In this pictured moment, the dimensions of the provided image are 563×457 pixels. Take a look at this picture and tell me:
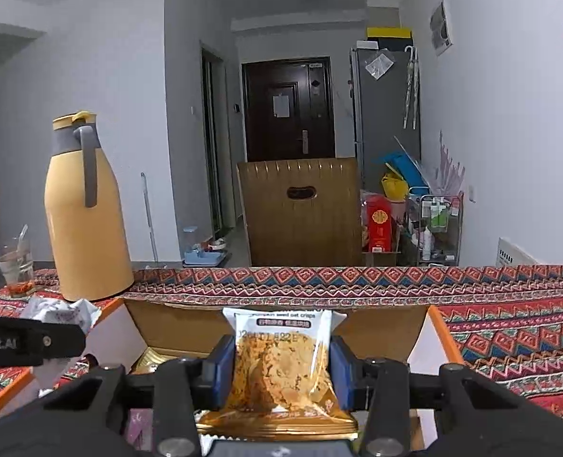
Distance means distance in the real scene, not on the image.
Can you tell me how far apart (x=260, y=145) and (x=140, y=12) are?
2.669m

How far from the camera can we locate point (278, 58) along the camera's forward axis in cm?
444.4

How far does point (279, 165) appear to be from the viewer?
115.1cm

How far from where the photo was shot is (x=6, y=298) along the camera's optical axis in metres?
0.545

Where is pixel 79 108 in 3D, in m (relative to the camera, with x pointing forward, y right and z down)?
(2.652, -1.776, -1.101)

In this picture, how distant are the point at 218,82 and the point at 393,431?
4.260 metres

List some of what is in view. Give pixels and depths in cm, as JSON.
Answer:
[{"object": "oat crisp", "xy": [279, 368], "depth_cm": 11.8}, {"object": "gold packet", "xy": [276, 424], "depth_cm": 10.2}]

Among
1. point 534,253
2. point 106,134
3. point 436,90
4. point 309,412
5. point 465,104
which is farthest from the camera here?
point 106,134

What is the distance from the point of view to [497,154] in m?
1.324

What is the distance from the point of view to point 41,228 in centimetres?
300.4

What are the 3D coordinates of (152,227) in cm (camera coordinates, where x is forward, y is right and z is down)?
(284.5, -107.7, -2.4)

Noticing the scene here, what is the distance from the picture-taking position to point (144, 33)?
8.010 ft

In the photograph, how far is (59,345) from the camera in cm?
14.2

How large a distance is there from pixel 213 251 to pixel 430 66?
225.8cm

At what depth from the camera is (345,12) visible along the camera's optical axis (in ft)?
12.915

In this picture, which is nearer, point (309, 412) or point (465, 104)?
point (309, 412)

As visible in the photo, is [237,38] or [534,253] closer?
[534,253]

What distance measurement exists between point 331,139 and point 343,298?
441.1cm
